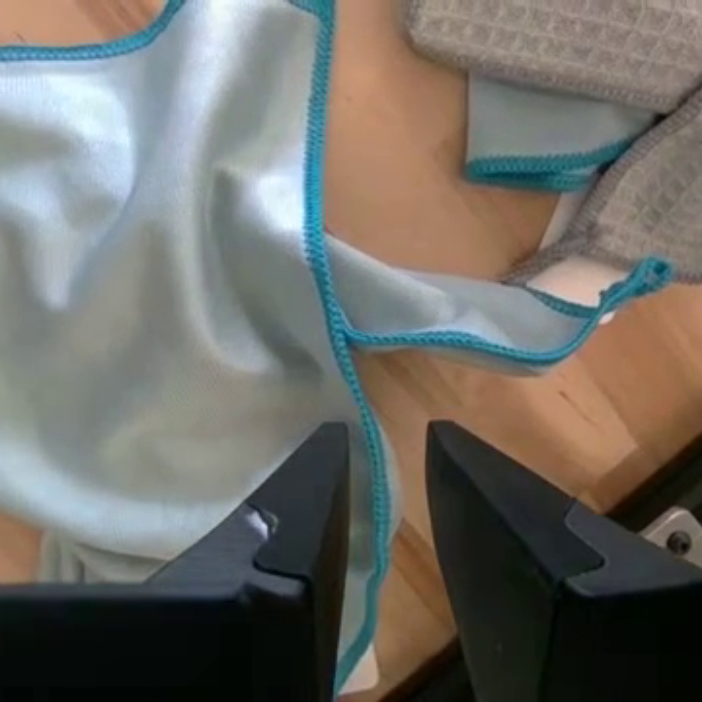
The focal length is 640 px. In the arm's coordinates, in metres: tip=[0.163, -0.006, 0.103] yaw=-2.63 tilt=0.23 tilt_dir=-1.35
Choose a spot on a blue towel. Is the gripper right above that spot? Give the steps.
Blue towel: at (14, 293)
Where the gripper would land: (365, 379)
Offset right in the picture ≈ -0.103 m
Offset up in the picture ≈ 0.023 m
Picture right, in the arm's axes = (cos(yaw), sin(yaw)) = (cos(-2.63), sin(-2.63)) = (-0.872, -0.490)
Picture up, in the arm's axes = (-sin(yaw), cos(yaw)) = (0.490, -0.872)
Move = offset right · picture right + offset up · picture up = -0.103 · (-0.872, -0.490) + 0.023 · (0.490, -0.872) = (0.101, 0.030) m
Target = tip + move = (0.163, -0.006) + (0.101, 0.030) = (0.264, 0.024) m
Distance to move = √(0.101² + 0.030²) = 0.105 m
Lined up (within 0.02 m)? 0.105 ≥ 0.02, so no
